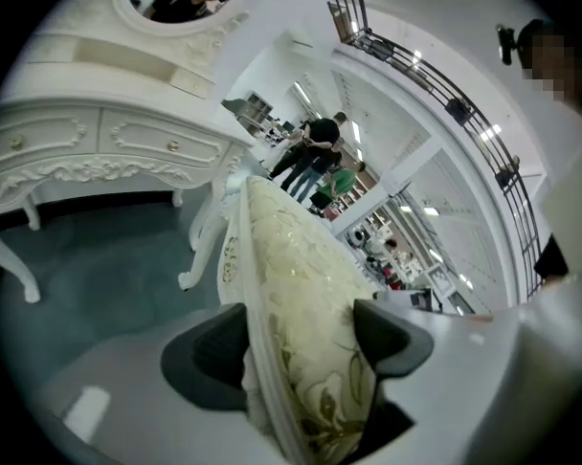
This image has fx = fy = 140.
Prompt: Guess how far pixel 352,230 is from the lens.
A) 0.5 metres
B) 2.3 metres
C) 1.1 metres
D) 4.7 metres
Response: B

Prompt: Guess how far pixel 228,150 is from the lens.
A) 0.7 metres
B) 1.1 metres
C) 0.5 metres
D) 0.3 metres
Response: C

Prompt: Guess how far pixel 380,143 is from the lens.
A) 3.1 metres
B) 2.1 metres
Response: A

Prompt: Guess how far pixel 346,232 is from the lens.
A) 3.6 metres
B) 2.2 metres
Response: B

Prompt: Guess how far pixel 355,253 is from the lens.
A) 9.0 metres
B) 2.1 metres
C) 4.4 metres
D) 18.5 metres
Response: B

